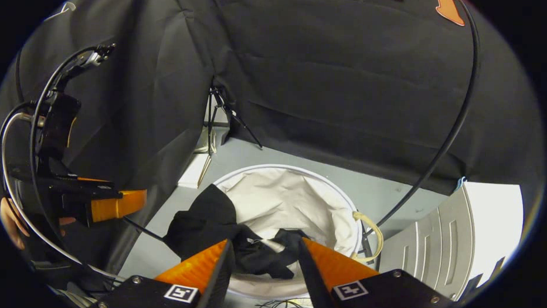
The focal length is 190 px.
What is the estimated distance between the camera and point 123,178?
777mm

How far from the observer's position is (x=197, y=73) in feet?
2.85

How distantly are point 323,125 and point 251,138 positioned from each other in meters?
0.42

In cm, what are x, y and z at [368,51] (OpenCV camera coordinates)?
(38.5, -45.9, 57.1)

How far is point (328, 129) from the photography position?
908 millimetres

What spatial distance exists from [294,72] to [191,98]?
0.56m

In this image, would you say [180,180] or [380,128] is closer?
[380,128]

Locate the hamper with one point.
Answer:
(295, 205)

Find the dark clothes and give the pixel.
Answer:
[213, 231]

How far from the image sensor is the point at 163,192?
3.202 feet

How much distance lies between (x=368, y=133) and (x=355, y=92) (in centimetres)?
24.0

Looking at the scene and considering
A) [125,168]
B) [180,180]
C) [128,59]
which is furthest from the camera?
[180,180]

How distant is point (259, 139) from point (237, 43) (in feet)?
2.03

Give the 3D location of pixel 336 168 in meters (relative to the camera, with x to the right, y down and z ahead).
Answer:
(0.356, 0.088, 1.008)

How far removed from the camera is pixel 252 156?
1.04m

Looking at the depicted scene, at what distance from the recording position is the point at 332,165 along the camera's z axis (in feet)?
3.33

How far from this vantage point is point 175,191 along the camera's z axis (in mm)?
999

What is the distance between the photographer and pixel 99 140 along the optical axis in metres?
0.61

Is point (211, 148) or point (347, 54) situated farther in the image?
point (211, 148)
